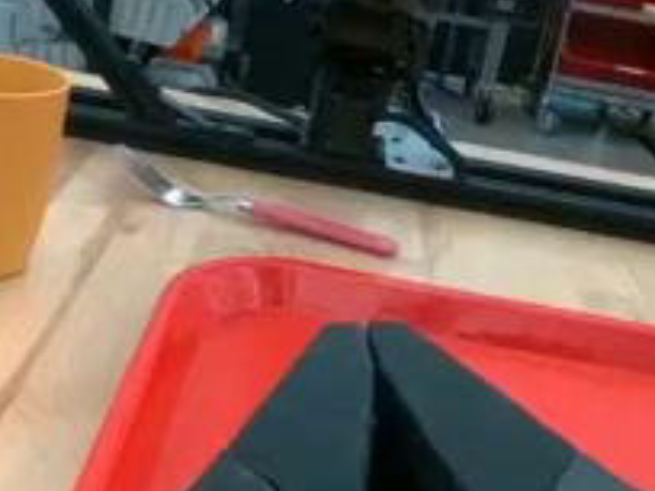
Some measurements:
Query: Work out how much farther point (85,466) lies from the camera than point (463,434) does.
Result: I'd say 27.3 centimeters.
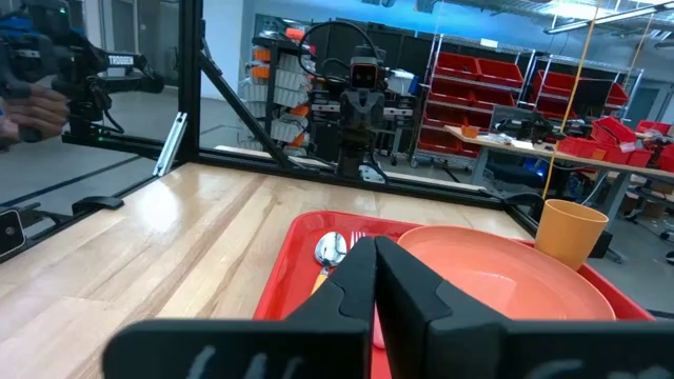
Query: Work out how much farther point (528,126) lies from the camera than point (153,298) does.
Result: I'd say 224.1 centimeters.
